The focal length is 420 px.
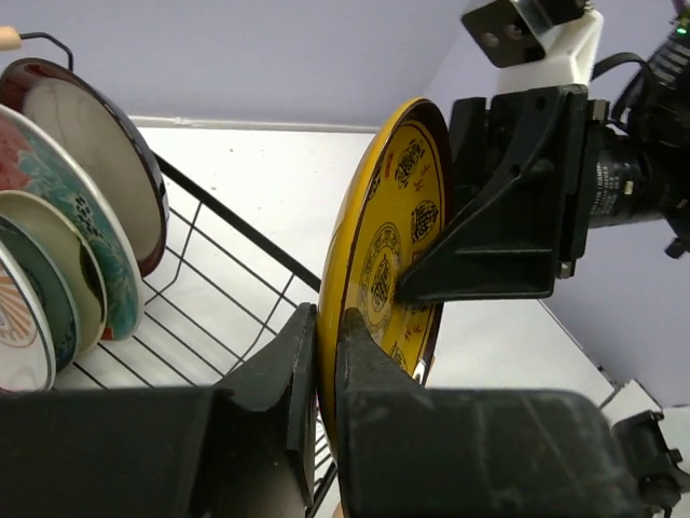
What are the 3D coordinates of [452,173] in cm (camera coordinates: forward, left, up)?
(21.3, -5.3, 4.6)

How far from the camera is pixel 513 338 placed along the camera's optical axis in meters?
0.70

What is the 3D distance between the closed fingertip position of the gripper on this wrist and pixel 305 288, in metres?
0.43

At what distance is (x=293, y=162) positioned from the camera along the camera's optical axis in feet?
2.49

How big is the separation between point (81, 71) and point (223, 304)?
1.291 ft

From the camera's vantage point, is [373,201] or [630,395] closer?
[373,201]

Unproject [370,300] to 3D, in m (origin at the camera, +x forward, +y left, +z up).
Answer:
(0.179, -0.009, -0.015)

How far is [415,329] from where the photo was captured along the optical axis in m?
0.23

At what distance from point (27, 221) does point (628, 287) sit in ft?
2.82

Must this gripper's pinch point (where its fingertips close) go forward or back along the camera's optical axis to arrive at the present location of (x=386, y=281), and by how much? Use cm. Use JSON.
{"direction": "forward", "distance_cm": 4.3}

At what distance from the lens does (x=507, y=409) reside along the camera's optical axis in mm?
32

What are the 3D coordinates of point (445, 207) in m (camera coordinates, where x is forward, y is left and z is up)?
(0.220, -0.051, 0.030)

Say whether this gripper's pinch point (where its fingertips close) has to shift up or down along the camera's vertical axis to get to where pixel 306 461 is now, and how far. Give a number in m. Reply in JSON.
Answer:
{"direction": "down", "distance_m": 0.028}

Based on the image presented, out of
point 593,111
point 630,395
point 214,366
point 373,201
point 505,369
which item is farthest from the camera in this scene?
point 630,395

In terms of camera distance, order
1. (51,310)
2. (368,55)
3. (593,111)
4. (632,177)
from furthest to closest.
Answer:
(368,55) → (51,310) → (632,177) → (593,111)

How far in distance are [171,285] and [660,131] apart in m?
0.46

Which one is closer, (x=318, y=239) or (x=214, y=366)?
(x=214, y=366)

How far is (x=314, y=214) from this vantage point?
2.258 feet

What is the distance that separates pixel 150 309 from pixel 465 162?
14.53 inches

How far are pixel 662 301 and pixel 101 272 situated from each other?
821mm

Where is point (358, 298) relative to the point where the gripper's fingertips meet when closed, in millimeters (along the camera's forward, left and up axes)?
(17, -10, 3)

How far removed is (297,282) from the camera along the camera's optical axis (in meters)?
0.57

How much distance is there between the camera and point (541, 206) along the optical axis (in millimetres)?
206

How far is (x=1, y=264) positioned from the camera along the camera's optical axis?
250 mm

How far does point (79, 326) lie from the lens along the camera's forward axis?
0.33 metres

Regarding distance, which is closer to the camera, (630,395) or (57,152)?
(57,152)

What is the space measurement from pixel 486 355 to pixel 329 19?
2.010ft
